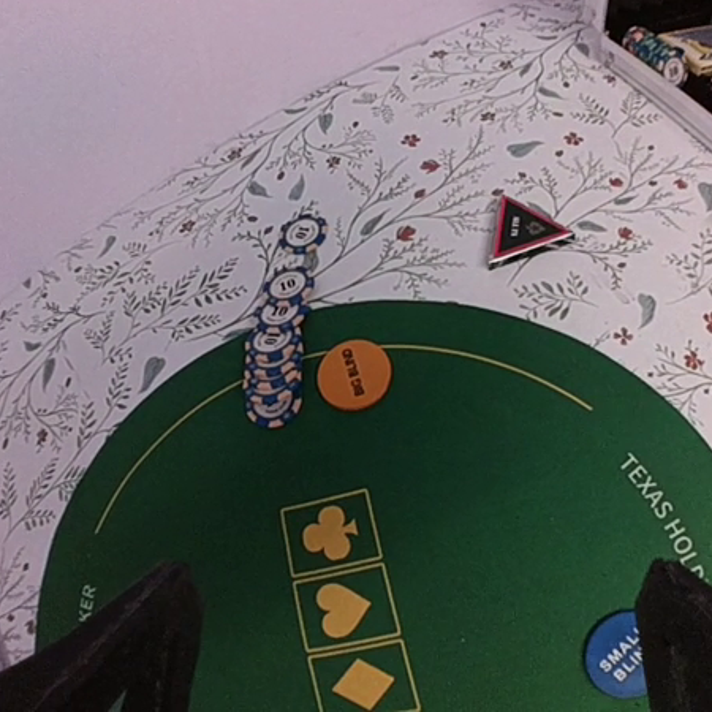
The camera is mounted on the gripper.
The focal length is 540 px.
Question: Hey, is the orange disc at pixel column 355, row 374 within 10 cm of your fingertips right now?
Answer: No.

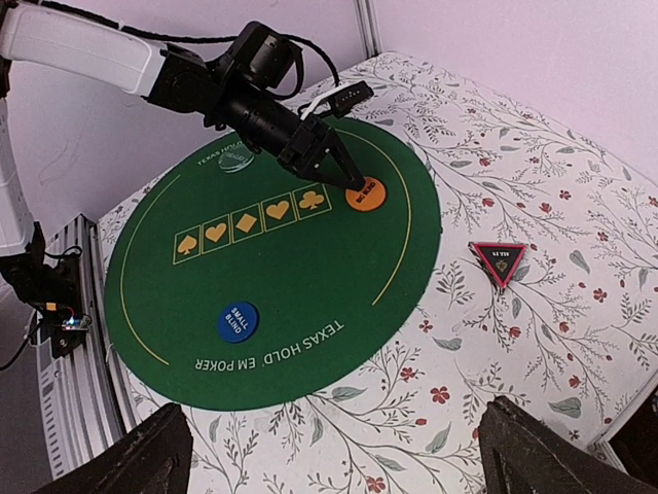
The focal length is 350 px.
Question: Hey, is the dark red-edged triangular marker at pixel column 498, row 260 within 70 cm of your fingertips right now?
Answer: Yes.

